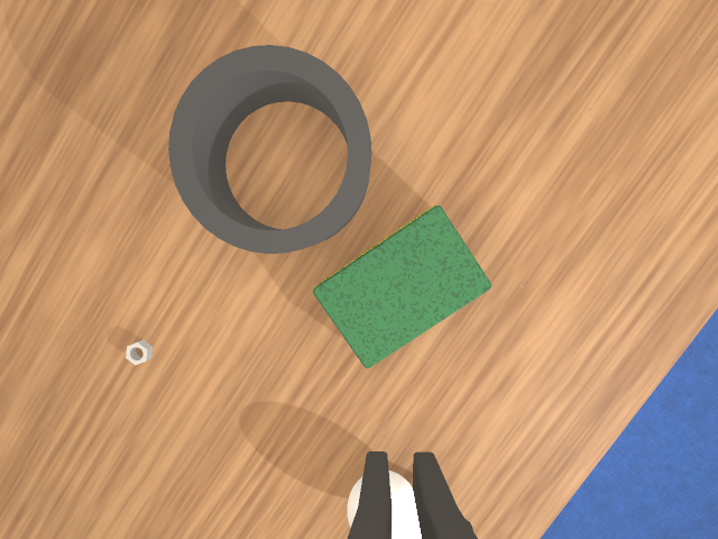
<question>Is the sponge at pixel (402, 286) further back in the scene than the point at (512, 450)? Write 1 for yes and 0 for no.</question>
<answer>0</answer>
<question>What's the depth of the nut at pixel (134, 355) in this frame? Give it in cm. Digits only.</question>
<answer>26</answer>
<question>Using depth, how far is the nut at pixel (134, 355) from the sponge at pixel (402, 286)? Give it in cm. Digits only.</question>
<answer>17</answer>
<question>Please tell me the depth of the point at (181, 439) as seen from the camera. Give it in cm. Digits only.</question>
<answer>26</answer>
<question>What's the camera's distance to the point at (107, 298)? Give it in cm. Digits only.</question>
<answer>26</answer>
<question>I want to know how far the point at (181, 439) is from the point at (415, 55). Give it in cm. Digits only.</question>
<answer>28</answer>
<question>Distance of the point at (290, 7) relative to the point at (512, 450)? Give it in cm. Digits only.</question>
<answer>30</answer>
